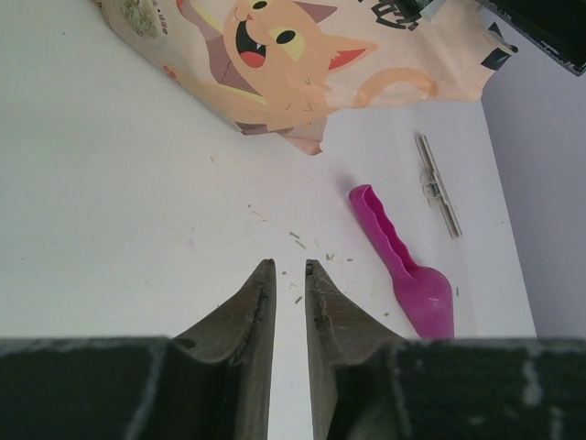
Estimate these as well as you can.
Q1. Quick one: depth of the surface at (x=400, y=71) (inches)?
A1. About 10.4 in from the camera.

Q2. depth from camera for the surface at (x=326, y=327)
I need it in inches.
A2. Around 3.3 in.

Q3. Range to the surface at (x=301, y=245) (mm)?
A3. Estimated at 364 mm.

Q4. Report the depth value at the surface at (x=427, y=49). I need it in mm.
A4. Approximately 247 mm.

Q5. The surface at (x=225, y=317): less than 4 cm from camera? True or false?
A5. False

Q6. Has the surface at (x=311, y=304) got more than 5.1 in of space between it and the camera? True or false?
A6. False

